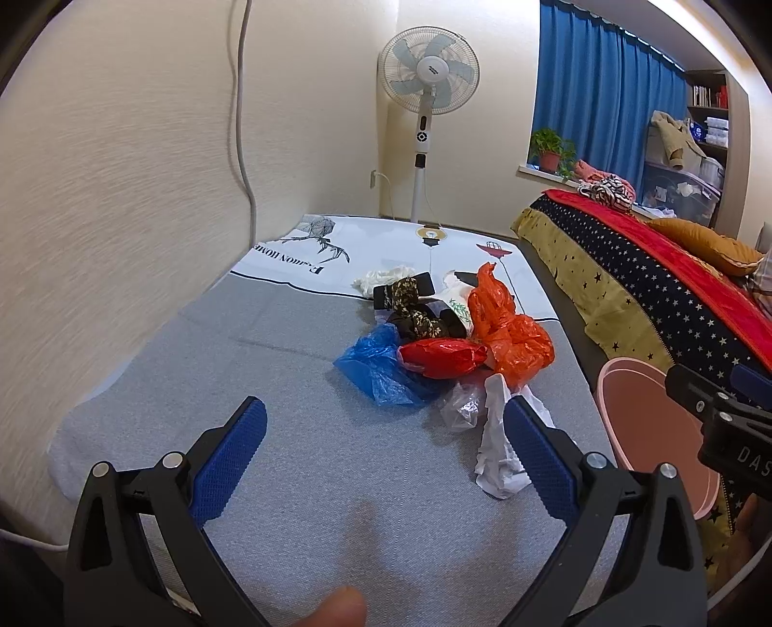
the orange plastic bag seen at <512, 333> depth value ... 25.5 cm
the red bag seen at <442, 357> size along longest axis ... 7.4 cm
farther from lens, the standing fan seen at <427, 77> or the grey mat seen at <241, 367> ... The standing fan
